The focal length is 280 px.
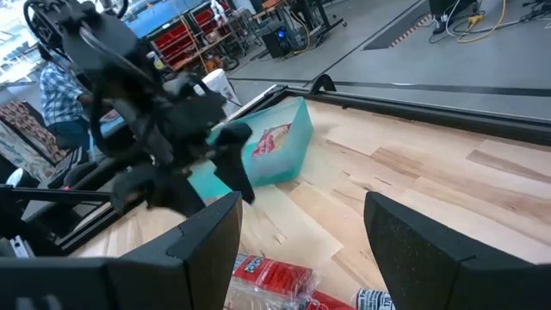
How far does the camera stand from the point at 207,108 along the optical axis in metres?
0.291

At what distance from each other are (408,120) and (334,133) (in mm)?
132

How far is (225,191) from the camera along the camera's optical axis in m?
0.550

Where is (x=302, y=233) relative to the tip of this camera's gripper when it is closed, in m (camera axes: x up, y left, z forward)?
(-0.082, -0.020, 0.260)

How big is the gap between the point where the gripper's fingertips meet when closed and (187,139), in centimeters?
20.8

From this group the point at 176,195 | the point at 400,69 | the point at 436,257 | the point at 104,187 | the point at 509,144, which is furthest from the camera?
the point at 400,69

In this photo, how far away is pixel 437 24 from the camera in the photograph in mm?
3064

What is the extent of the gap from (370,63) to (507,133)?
10.448 ft

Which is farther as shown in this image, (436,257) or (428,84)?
(428,84)

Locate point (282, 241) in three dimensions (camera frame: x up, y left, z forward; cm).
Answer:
(-11.2, -0.5, 37.5)

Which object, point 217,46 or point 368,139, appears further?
point 217,46

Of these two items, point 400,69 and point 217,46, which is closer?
point 400,69

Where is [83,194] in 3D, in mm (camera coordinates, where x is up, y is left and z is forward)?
(-90, 479, 681)

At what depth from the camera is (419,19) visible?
360.5 cm

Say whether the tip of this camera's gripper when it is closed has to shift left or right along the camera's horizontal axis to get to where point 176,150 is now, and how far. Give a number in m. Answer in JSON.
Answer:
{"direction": "left", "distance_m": 0.114}

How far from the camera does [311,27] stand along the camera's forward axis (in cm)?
499.1

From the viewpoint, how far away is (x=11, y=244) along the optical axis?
624mm

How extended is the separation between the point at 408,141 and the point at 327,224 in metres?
0.176

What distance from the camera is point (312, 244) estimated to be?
34.7cm

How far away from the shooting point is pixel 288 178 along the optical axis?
0.486 meters

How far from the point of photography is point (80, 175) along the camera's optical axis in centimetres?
99.8

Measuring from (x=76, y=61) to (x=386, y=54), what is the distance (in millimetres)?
3446

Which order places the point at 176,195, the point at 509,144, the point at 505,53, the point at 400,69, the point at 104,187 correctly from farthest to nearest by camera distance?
the point at 400,69 > the point at 505,53 > the point at 104,187 > the point at 509,144 > the point at 176,195

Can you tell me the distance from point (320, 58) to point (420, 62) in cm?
188.4

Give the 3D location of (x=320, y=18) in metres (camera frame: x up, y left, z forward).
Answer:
(2.478, -0.737, 4.981)

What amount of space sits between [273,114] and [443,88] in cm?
206.4

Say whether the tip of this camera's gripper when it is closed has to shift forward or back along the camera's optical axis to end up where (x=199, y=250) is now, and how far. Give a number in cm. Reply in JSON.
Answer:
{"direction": "back", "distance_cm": 4.6}
